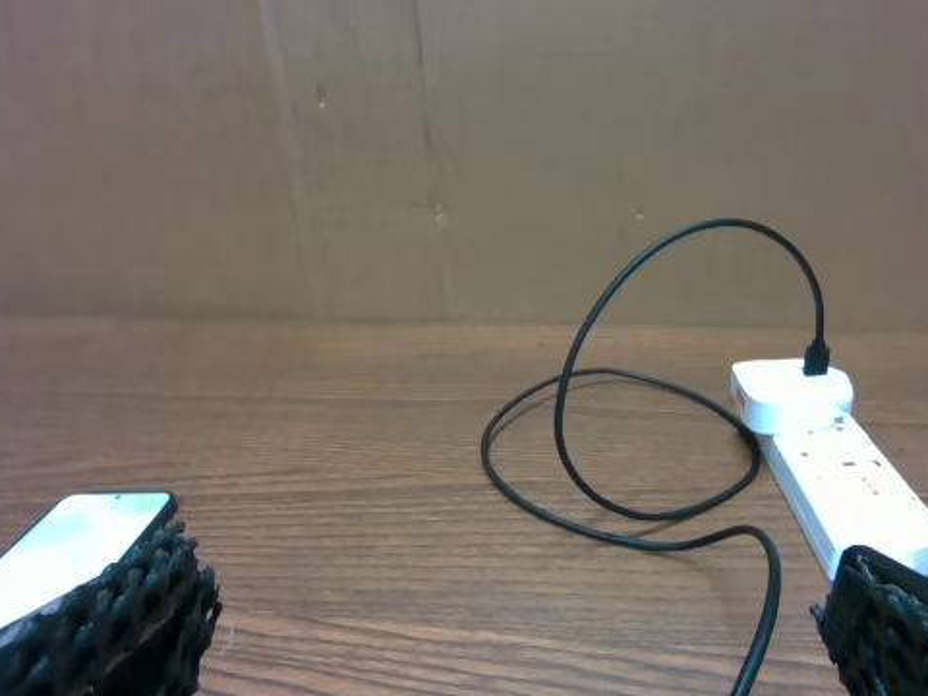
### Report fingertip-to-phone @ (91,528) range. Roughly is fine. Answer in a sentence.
I estimate 388 millimetres.

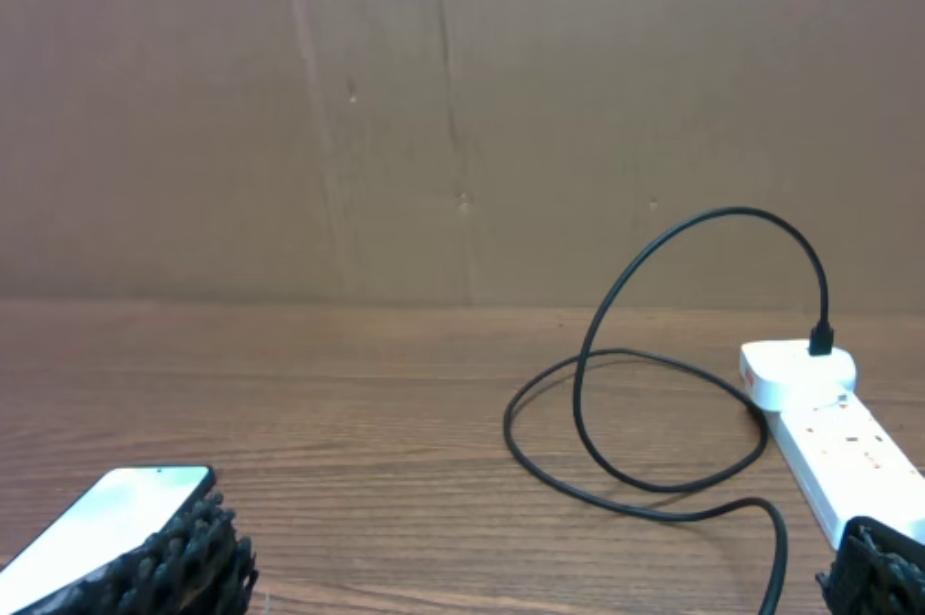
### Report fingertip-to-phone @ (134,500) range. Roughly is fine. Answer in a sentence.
I estimate 388 millimetres.

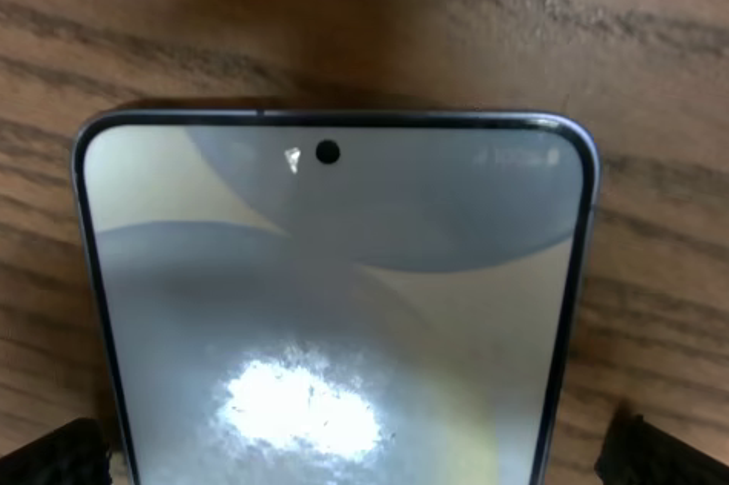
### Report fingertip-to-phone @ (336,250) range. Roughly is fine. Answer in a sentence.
I estimate 40 millimetres.

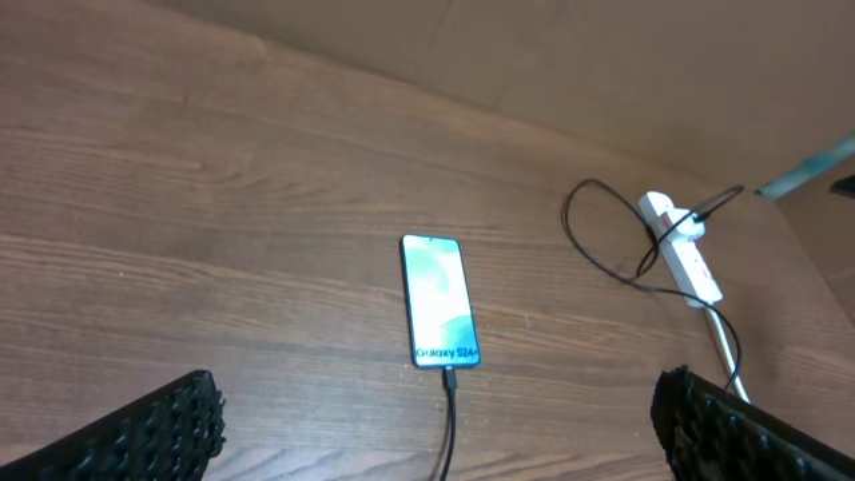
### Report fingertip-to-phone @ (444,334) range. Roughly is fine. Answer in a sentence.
I estimate 373 millimetres.

